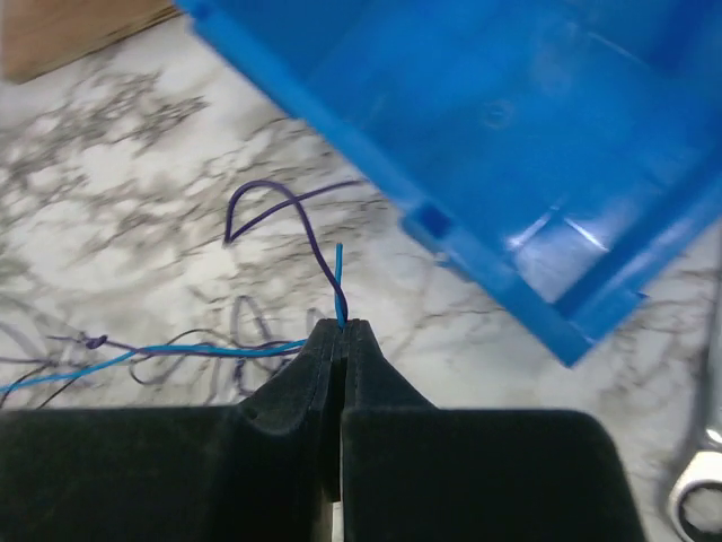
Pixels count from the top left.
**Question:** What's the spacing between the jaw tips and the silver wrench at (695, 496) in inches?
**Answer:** 7.1

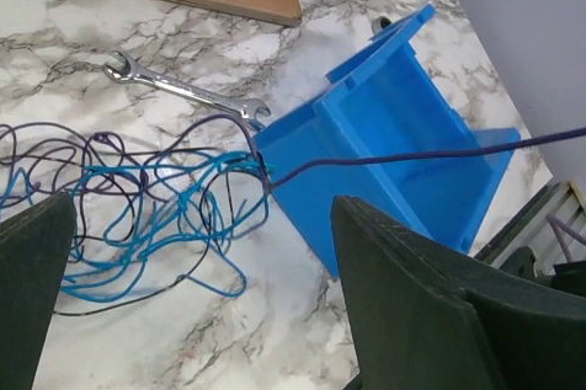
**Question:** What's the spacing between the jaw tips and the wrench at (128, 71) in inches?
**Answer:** 9.4

